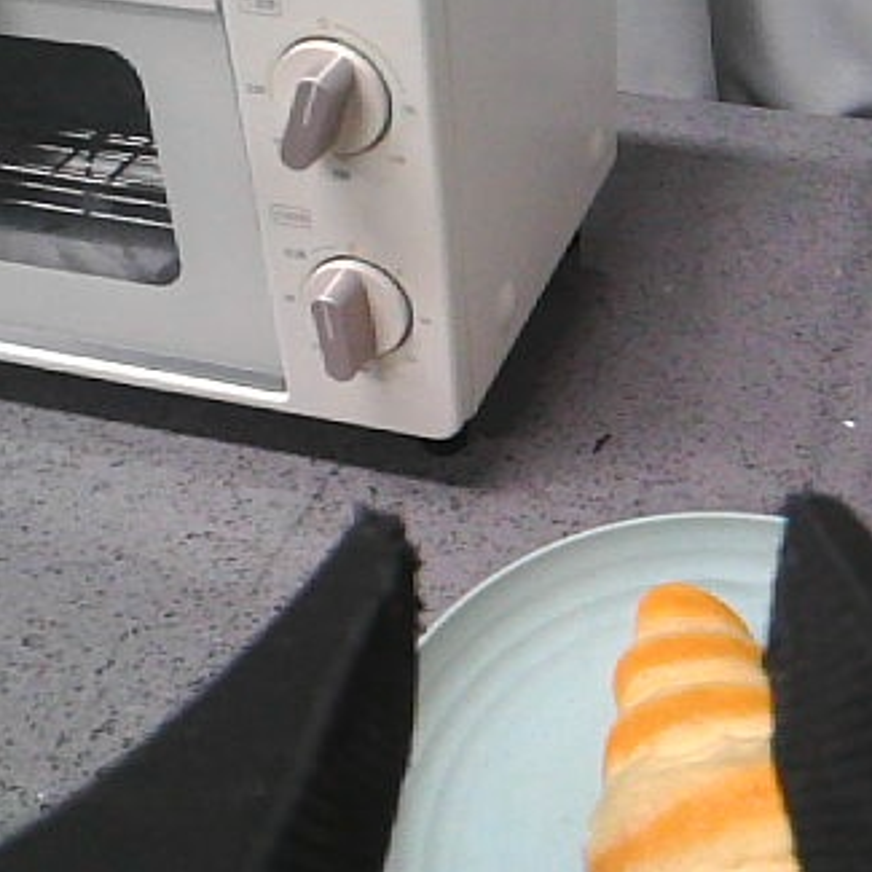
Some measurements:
How far does the hand have to reach forward to get level with the bread located at [682, 760]?
(A) 12.9 inches
(B) 6.1 inches
=> (B)
Which way is the bread located at [682, 760] from the fingertips, left or right, and how far?
(A) 0.8 inches to the right
(B) 0.8 inches to the left
=> (A)
Are the gripper fingertips closer than 8 inches to the plate located at [519, 760]?
(A) No
(B) Yes
=> (A)
Determine the vertical component, in the gripper camera image, of the bread located at [682, 760]'s offset from the gripper's pointing line.
(A) 6.2 inches up
(B) 6.2 inches down
=> (B)
